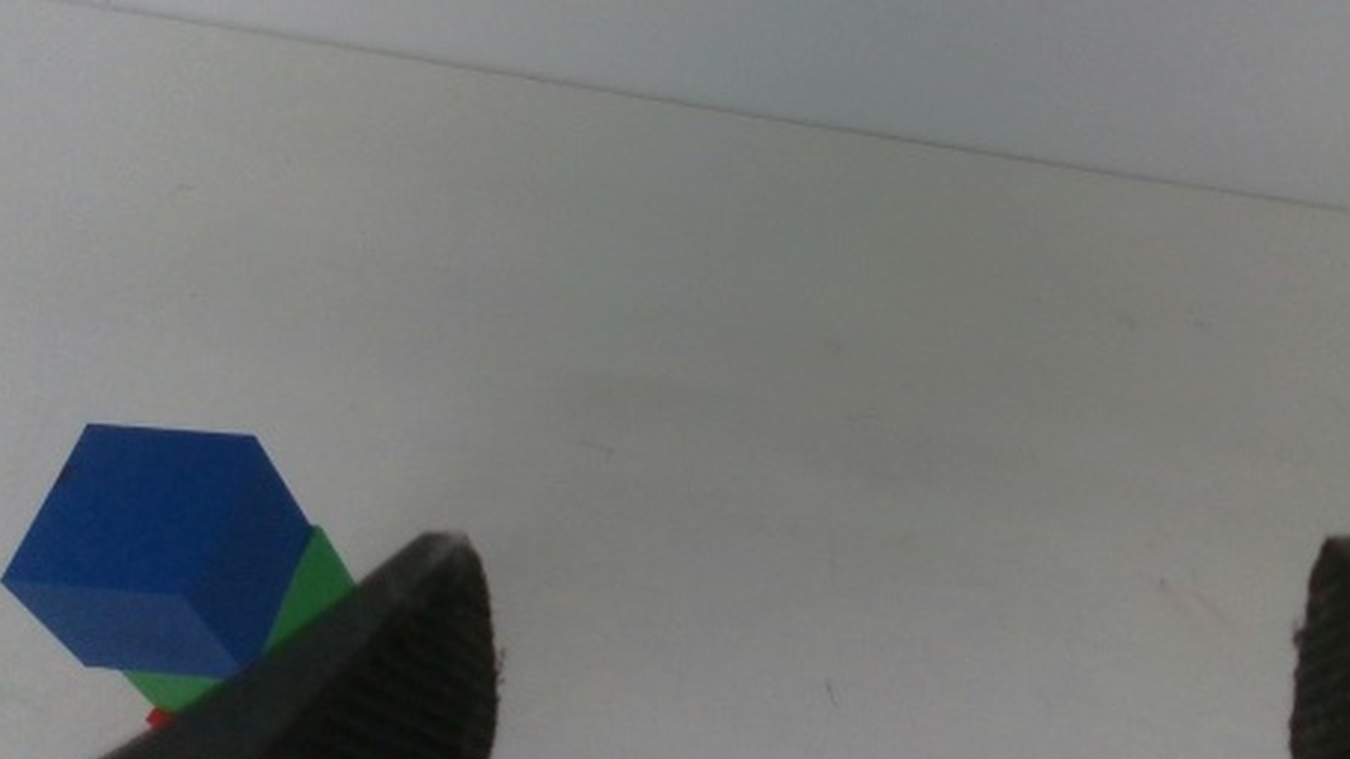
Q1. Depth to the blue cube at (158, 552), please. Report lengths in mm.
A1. 371mm.

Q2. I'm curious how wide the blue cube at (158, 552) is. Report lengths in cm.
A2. 7.0cm.

